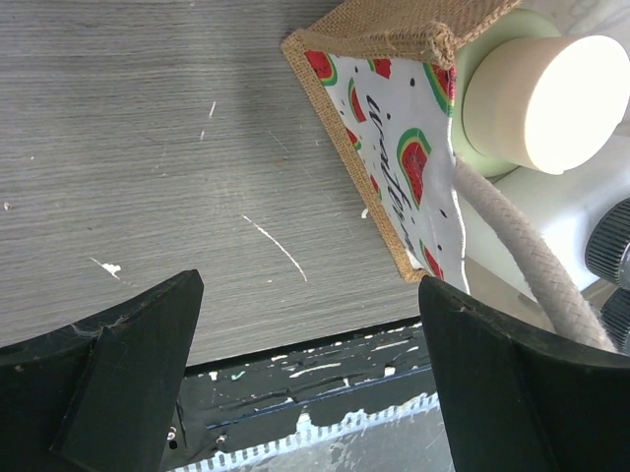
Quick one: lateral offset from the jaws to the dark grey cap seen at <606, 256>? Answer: Looks like 11 cm right.
